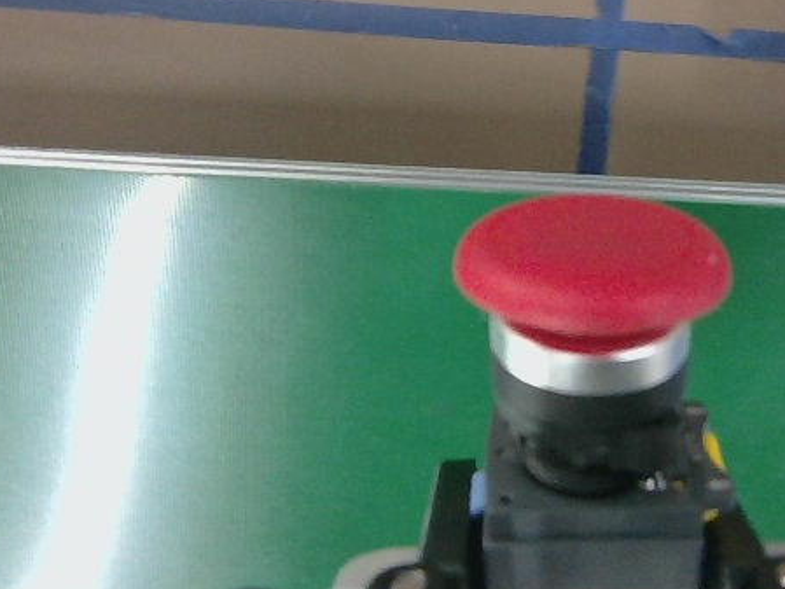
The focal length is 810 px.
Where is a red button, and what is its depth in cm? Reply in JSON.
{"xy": [591, 275], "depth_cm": 12.7}
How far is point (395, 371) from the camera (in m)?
0.22
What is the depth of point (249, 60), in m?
0.27
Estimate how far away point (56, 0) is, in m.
0.26
